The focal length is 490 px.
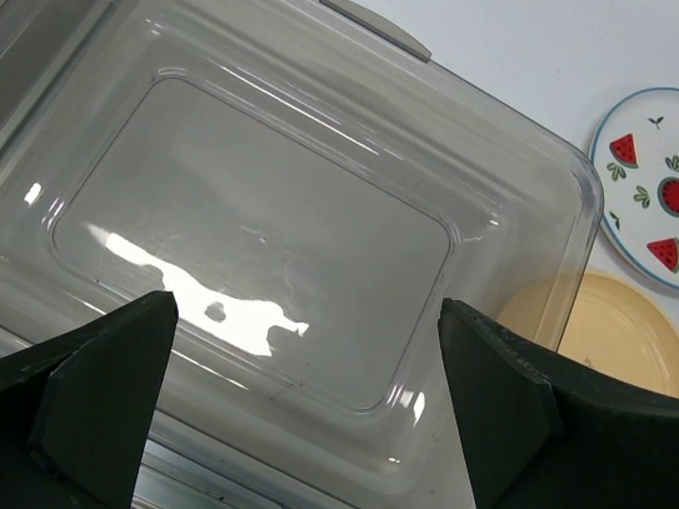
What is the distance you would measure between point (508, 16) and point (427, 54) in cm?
19.7

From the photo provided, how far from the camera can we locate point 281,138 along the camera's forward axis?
0.415 m

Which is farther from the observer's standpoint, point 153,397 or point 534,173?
point 534,173

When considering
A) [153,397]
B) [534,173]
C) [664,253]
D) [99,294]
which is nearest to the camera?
[153,397]

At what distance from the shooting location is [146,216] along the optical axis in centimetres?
37.7

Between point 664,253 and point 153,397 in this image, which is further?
point 664,253

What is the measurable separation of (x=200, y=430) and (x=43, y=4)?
32.2cm

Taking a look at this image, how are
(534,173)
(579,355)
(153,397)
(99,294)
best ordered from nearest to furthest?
(153,397)
(99,294)
(534,173)
(579,355)

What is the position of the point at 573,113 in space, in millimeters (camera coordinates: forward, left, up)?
(485, -229, 139)

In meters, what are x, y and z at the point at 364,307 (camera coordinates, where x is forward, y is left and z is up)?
(0.401, -0.020, -0.043)

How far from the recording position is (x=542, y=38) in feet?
1.628

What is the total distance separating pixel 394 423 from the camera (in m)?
0.387

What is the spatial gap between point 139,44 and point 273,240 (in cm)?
20.2

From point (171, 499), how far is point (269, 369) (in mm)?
117

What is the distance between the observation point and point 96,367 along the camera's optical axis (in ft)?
0.325

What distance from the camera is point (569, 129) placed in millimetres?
479

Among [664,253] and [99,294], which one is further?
[664,253]

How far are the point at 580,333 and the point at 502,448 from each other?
38.3 centimetres

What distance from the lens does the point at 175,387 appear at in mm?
360

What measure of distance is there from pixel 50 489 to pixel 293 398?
0.300 metres

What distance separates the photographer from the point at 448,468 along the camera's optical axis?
389 mm

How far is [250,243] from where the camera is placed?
391 mm

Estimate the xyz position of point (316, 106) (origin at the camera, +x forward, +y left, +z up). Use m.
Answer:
(0.427, 0.020, 0.129)
